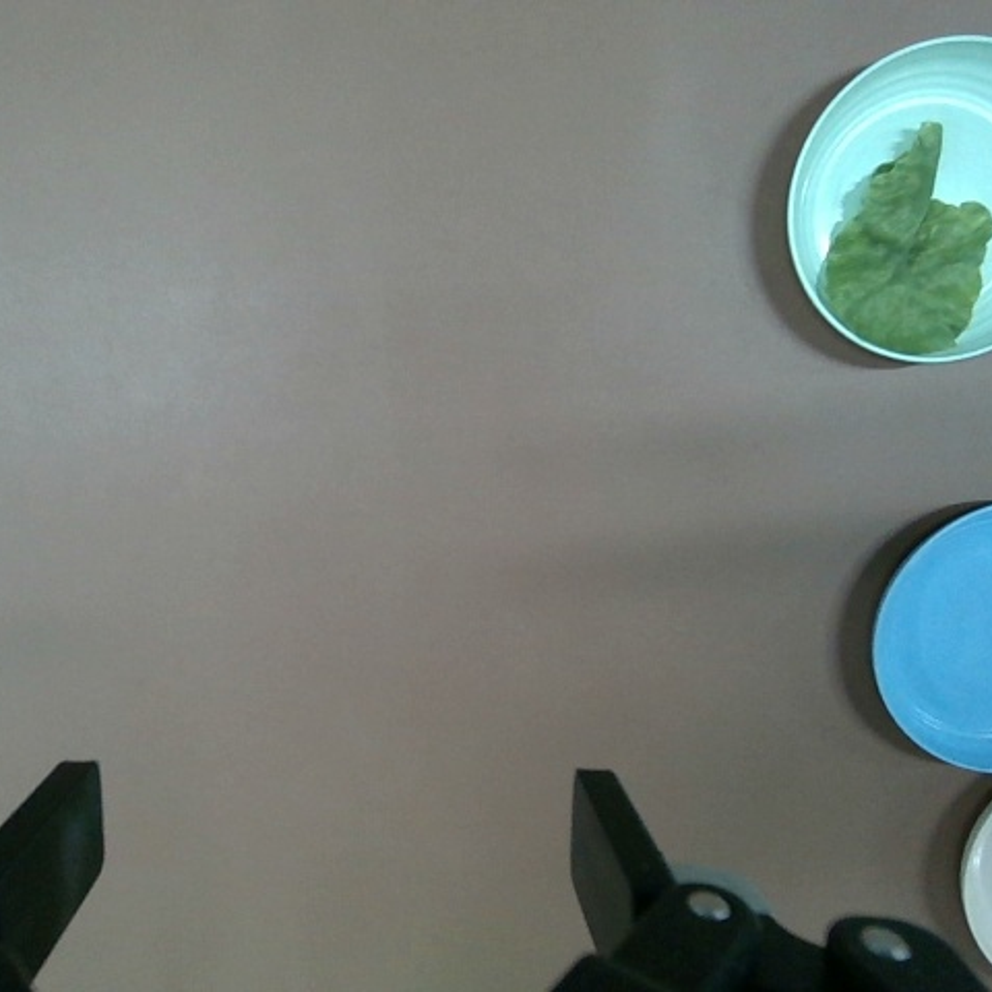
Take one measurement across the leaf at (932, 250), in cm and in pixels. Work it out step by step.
True size: about 9.1 cm
Edge pixels: (862, 208), (981, 279)
Size in the image = sqrt((981 - 862)^2 + (279 - 208)^2) = 139 px
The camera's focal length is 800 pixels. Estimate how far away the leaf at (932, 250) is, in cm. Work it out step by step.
Distance from the camera = focal length * true size / size in the image = 800 * 9.1 / 139 = 52.4 cm
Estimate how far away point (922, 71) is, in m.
0.507
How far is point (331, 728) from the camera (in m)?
0.590
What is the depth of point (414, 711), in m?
0.586
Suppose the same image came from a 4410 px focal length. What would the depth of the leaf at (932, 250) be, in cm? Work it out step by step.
Distance from the camera = focal length * true size / size in the image = 4410 * 9.1 / 139 = 288.7 cm
